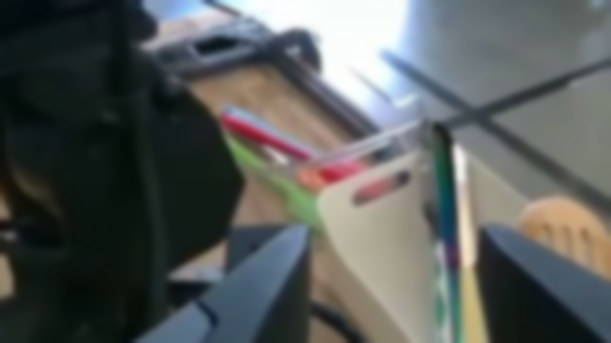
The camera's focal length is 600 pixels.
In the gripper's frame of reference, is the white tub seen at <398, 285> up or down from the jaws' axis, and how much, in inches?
It's 7.9 in down.
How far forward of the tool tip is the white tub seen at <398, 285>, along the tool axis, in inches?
The white tub seen at <398, 285> is 11.7 in ahead.
